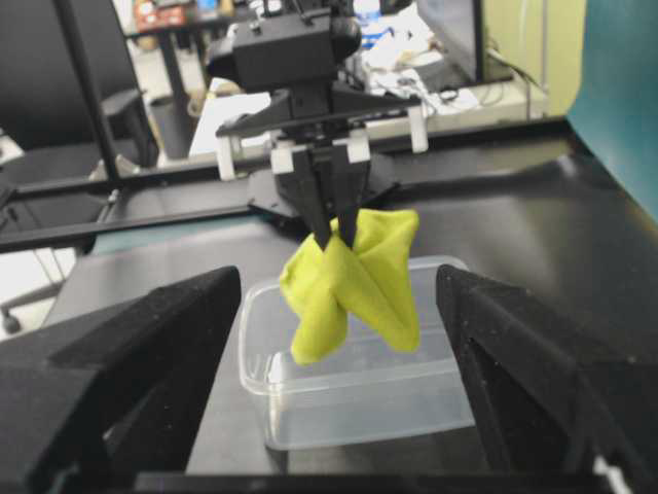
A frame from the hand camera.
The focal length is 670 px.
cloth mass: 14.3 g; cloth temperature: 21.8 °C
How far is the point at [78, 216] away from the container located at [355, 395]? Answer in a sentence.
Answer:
In the real scene, the point at [78, 216] and the container located at [355, 395] are separated by 69.0 cm, point to point.
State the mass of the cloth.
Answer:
14.3 g
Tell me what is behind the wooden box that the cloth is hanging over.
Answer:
The box by the cloth isn't wooden but clear plastic, and behind it are a dark tabletop and a black robot gripper.
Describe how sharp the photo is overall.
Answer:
The photo is slightly soft and low in resolution, but the main objects are still clear enough to make out.
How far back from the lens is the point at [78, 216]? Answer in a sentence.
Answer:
The z-distance from the camera to the point at [78, 216] is 102.0 cm.
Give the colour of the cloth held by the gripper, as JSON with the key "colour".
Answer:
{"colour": "yellow"}
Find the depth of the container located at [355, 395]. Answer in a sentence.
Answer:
The distance between the lens and the container located at [355, 395] is 48.0 cm.
